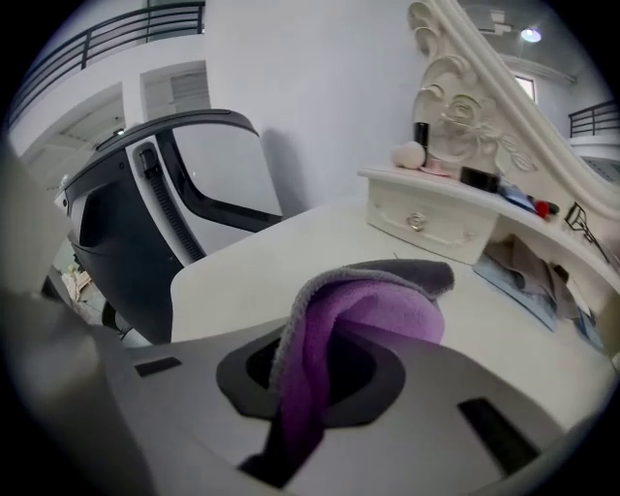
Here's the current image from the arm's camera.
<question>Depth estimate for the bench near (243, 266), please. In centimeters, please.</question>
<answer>18.5 centimeters</answer>
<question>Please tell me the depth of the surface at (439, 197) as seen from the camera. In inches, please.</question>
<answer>5.1 inches</answer>
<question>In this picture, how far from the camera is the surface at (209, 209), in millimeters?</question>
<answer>307 millimeters</answer>
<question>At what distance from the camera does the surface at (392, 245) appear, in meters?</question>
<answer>0.188 meters</answer>
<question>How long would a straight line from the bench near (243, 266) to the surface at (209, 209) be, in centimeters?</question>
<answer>23.1 centimeters</answer>
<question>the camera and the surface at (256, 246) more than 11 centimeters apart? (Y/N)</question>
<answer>Y</answer>
